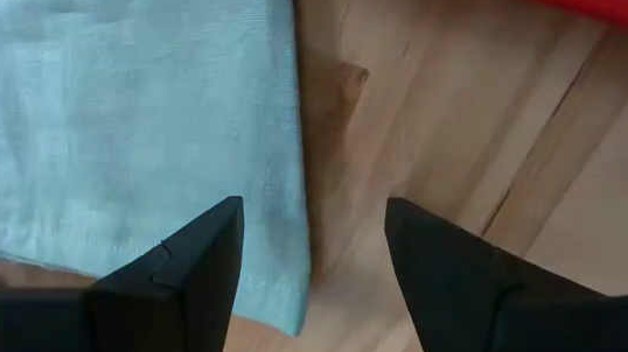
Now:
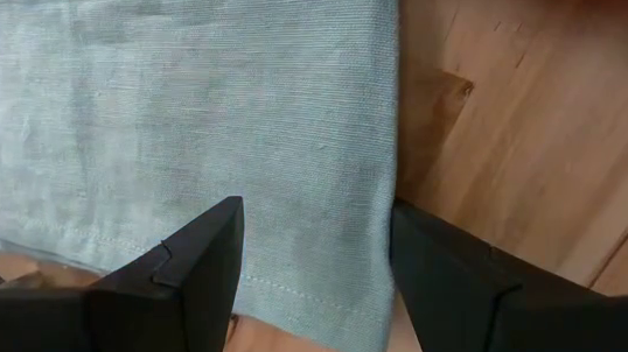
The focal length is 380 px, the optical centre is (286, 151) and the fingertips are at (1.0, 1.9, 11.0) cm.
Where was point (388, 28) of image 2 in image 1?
[284, 23]
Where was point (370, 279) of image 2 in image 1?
[288, 257]
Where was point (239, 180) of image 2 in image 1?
[165, 171]
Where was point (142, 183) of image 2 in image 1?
[77, 178]
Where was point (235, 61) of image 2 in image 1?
[149, 57]
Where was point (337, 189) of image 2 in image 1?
[252, 175]
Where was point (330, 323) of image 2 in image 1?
[256, 298]
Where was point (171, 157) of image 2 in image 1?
[100, 152]
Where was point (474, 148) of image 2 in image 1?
[373, 131]
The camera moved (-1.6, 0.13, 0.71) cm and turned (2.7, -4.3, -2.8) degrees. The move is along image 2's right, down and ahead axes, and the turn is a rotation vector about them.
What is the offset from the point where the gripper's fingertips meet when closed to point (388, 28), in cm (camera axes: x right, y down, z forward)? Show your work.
Match in image 1: (284, 23)
Lens distortion: small
Corrected for the turn = (284, 23) rotated by (-2.7, 4.3, 2.8) degrees = (318, 43)
Shift in x = 318 - 388 = -70 px
Pixels from centre = 318 - 286 = 32 px
Depth = (focal length × move right - pixels from centre × move ahead) / shift = (380 × (-1.6) - 32 × 0.71) / (-70) = (-608 - 22.72) / (-70) = -630.72 / (-70) = 9.0 cm
Right of the camera = (x - centre x) × depth / focal length = (388 - 286) × 9.0 / 380 = 2.4 cm
Down from the camera = (y - centre y) × depth / focal length = (28 - 151) × 9.0 / 380 = -2.9 cm
From the fingertips = (right, down, depth) - fingertips = (2.4, -2.9, 9.0) - (1.0, 1.9, 11.0) = (1.4, -4.8, -2.0) cm
Would closing now pinch that exact spot? no
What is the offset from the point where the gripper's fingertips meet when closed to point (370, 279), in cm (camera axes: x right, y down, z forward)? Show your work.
Match in image 1: (288, 257)
Lens distortion: small
Corrected for the turn = (288, 257) rotated by (-2.7, 4.3, 2.8) degrees = (311, 278)
Shift in x = 311 - 370 = -59 px
Pixels from centre = 311 - 286 = 25 px
Depth = (focal length × move right - pixels from centre × move ahead) / shift = (380 × (-1.6) - 25 × 0.71) / (-59) = (-608 - 17.75) / (-59) = -625.75 / (-59) = 10.6 cm
Right of the camera = (x - centre x) × depth / focal length = (370 - 286) × 10.6 / 380 = 2.3 cm
Down from the camera = (y - centre y) × depth / focal length = (279 - 151) × 10.6 / 380 = 3.6 cm
From the fingertips = (right, down, depth) - fingertips = (2.3, 3.6, 10.6) - (1.0, 1.9, 11.0) = (1.3, 1.7, -0.4) cm
Would closing now pinch that exact spot? maybe
